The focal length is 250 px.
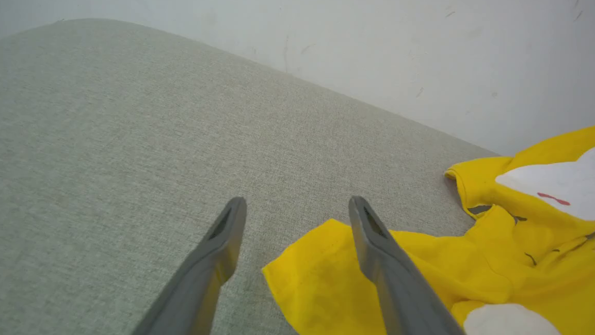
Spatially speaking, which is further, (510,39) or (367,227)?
(510,39)

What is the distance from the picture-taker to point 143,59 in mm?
272

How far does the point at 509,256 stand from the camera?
0.554 feet

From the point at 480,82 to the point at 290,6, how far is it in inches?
14.39

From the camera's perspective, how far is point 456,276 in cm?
15.2

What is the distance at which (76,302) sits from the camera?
0.366ft

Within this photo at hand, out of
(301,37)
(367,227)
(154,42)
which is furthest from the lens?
(301,37)

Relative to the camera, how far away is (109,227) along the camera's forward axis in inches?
5.35

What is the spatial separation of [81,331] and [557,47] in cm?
64.7

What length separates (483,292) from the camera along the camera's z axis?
144 millimetres

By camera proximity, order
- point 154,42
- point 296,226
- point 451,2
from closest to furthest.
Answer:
1. point 296,226
2. point 154,42
3. point 451,2

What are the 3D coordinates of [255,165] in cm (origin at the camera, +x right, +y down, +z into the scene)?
(-3.1, -0.1, 18.9)

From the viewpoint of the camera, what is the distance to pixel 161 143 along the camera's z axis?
0.607ft

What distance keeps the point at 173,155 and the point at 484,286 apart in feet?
0.718

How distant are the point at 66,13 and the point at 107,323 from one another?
2.286 feet

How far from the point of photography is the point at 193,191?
162 mm

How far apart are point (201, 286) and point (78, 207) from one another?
0.391 ft

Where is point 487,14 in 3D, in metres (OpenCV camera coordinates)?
(0.298, -0.241, 0.380)

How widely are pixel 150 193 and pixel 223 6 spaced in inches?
16.97

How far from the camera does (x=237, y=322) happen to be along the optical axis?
119 mm

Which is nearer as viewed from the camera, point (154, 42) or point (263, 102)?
point (263, 102)

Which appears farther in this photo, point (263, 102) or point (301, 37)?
point (301, 37)

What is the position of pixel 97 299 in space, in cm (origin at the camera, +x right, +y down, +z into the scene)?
(-9.0, 5.9, 11.4)
